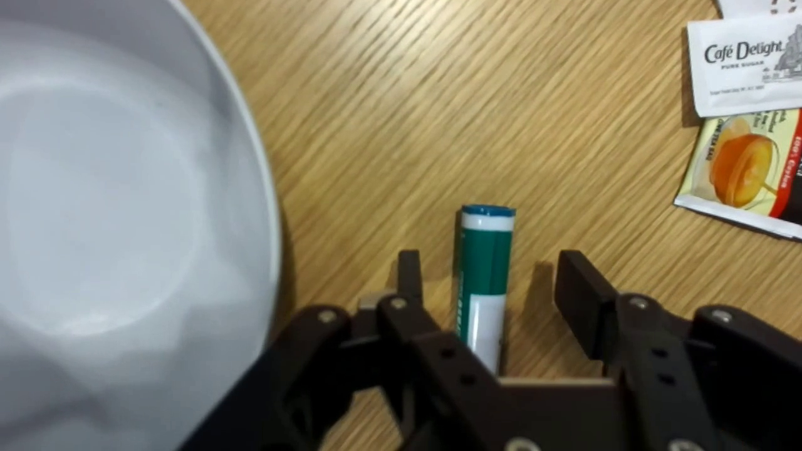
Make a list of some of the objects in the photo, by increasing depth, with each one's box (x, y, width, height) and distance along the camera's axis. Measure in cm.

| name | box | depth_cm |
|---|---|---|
| white bowl | [0, 0, 281, 451] | 15.9 |
| green and white marker | [456, 205, 60, 169] | 16.1 |
| white sugar packet | [687, 14, 115, 103] | 17.7 |
| yellow tea bag packet | [674, 109, 128, 130] | 18.2 |

